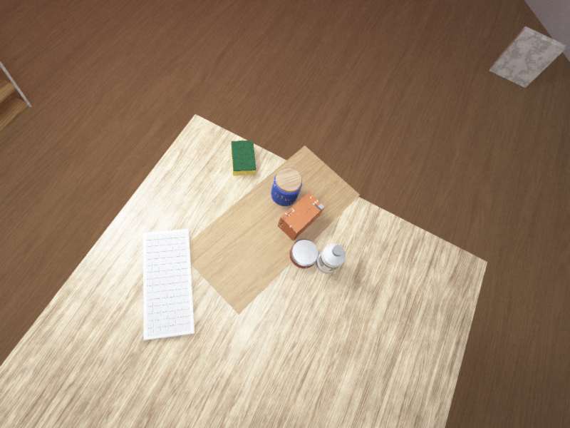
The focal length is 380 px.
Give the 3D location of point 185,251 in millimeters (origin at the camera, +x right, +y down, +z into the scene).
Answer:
(-287, 108, 1110)

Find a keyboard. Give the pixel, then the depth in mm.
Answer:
[167,284], 1068 mm

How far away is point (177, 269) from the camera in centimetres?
108.9

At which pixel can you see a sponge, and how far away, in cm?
(243,158), 123.7 cm

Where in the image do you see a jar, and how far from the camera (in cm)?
(286, 187), 113.6 cm

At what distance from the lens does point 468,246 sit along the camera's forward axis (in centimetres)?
229.1

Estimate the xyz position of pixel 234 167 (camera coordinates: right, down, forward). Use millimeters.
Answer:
(-162, -148, 1219)

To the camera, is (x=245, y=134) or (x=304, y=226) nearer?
(x=304, y=226)

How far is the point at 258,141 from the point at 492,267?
158.0cm

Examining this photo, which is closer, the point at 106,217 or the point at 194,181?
the point at 194,181

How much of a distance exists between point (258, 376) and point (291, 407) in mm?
116

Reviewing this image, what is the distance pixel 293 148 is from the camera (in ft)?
7.824

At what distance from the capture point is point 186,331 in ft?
3.372

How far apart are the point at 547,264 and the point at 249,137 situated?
1.965m

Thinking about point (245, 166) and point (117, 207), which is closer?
point (245, 166)

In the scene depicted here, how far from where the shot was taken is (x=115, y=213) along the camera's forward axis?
6.752 ft

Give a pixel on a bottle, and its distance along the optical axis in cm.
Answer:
[330, 258], 107.0 cm

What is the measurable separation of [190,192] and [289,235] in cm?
33.7

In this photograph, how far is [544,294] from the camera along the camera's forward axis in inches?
88.09

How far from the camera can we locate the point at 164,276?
1.073 meters

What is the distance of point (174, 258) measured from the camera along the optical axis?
1.097 metres
